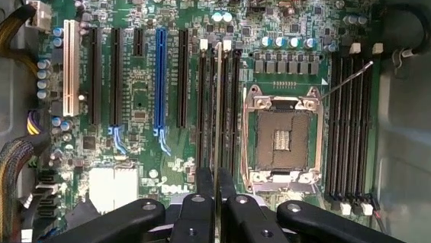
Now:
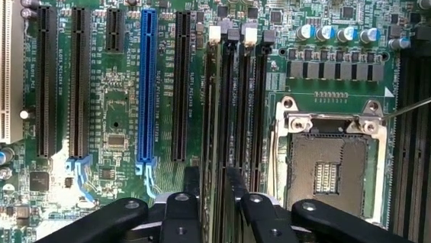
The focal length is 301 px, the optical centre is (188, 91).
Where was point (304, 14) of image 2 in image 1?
[265, 29]
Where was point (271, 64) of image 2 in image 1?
[243, 63]
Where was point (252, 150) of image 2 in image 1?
[231, 121]
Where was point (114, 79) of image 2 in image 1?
[138, 74]
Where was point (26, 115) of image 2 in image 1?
[82, 98]
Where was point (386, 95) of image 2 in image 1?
[322, 83]
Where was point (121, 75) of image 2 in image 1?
[143, 71]
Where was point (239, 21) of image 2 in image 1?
[221, 35]
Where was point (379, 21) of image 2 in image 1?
[317, 33]
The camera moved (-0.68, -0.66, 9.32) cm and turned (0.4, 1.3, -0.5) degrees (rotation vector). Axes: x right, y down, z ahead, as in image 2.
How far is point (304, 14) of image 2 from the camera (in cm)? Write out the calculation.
Same point in image 1: (265, 29)
Lens distortion: small
Without the rotation = (265, 29) rotated by (-0.4, -1.3, 0.5) degrees = (258, 32)
Parallax in x = 258 − 304 = -46 px
Pixels from centre = 258 − 188 = 70 px
Depth = (focal length × move right − pixels from centre × move ahead) / parallax = (301 × (-0.68) − 70 × 9.32) / (-46) = (-204.68 − 652.4) / (-46) = -857.08 / (-46) = 18.6 cm
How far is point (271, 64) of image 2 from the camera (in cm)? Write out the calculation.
Same point in image 1: (243, 63)
Lens distortion: small
Without the rotation = (243, 63) rotated by (-0.4, -1.3, 0.5) degrees = (236, 66)
Parallax in x = 236 − 271 = -35 px
Pixels from centre = 236 − 188 = 48 px
Depth = (focal length × move right − pixels from centre × move ahead) / parallax = (301 × (-0.68) − 48 × 9.32) / (-35) = (-204.68 − 447.36) / (-35) = -652.04 / (-35) = 18.6 cm
